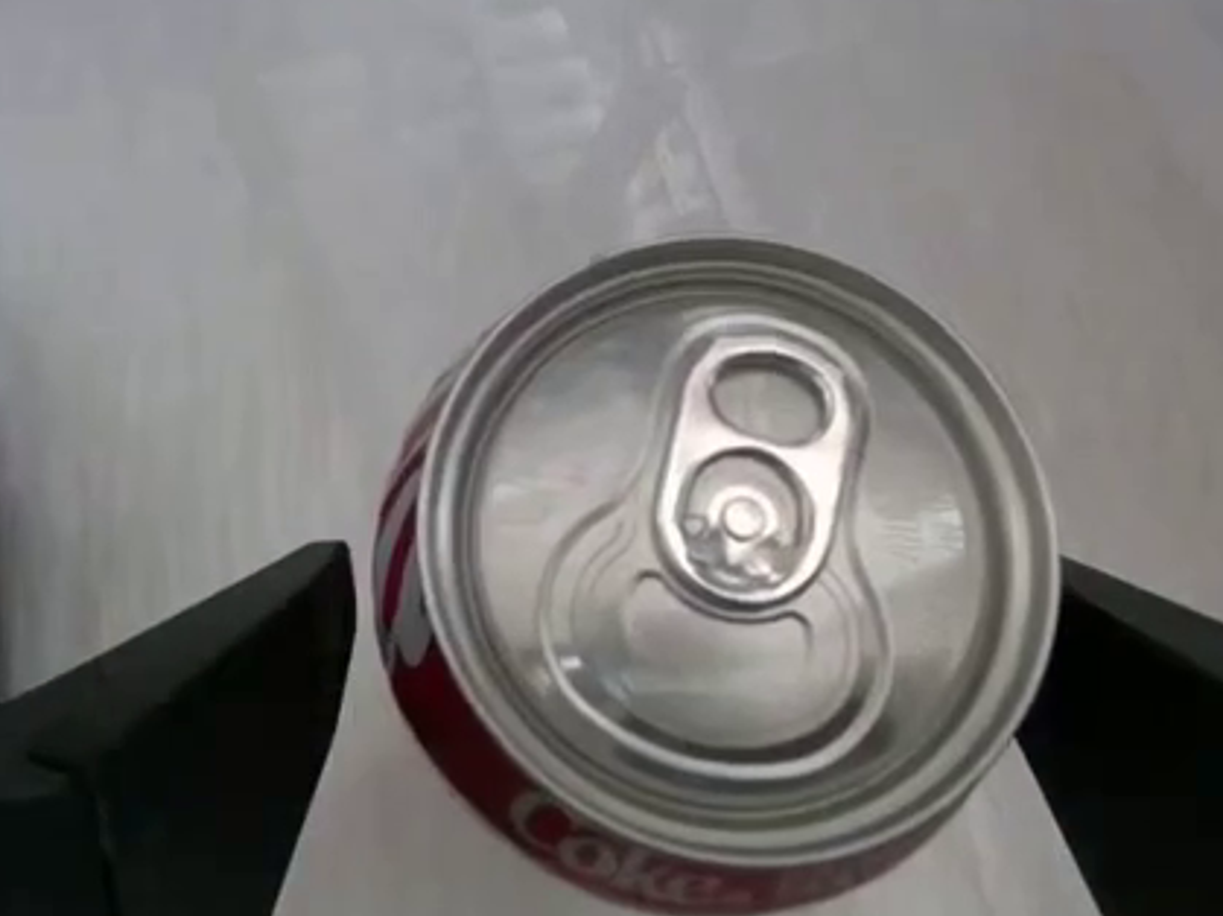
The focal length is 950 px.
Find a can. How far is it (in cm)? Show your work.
Location: (716, 535)
Endpoints: (480, 811), (953, 339)
Apparent size = sqrt((953 - 480)^2 + (811 - 339)^2) = 668 px
Actual size ≈ 6.2 cm
Depth = focal length * actual size / apparent size = 950 * 6.2 / 668 = 8.8 cm
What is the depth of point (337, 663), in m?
0.097
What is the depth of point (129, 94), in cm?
24.9
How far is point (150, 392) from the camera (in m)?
0.221
